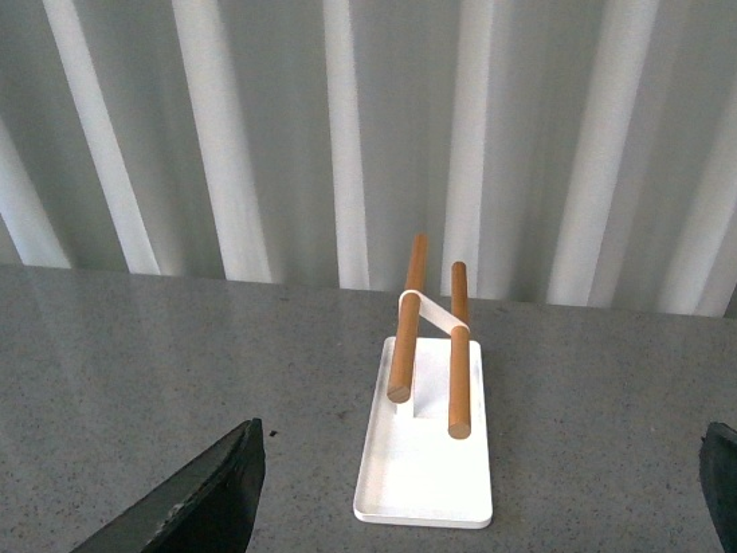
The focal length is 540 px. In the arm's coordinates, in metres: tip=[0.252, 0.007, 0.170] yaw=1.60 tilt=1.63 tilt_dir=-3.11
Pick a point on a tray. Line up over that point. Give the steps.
Tray: pixel (423, 463)
Where the gripper would land: below the picture
Error right in the picture: about -0.007 m
Error up in the picture: about 0.275 m
Picture right, in the arm's axes = (cos(yaw), sin(yaw)) = (cos(1.60), sin(1.60)) = (-0.029, 1.000)
Picture up, in the arm's axes = (-sin(yaw), cos(yaw)) = (-1.000, -0.029)
Move = error right * picture right + error up * picture up = -0.007 * (-0.029, 1.000) + 0.275 * (-1.000, -0.029) = (-0.275, -0.015) m
New position = tip + move = (0.252, 0.007) + (-0.275, -0.015) = (-0.023, -0.008) m
Length of the move = sqrt((-0.275)^2 + (-0.015)^2) = 0.275 m
Lined up to begin with (within 0.02 m)? 0.275 >= 0.02, so no
